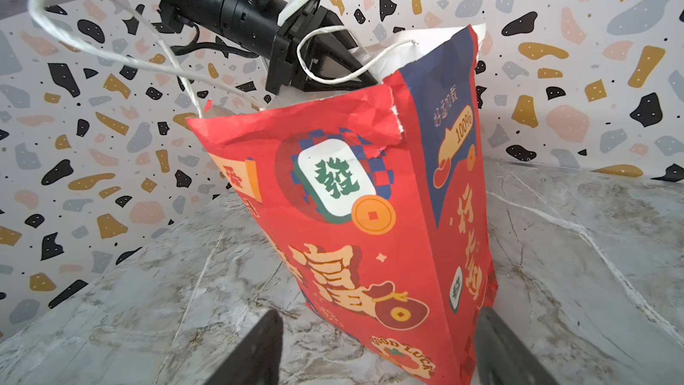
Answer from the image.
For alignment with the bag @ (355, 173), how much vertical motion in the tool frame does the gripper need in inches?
0.6 up
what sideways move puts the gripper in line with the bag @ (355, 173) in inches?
0.4 to the left
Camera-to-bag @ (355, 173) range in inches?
5.8
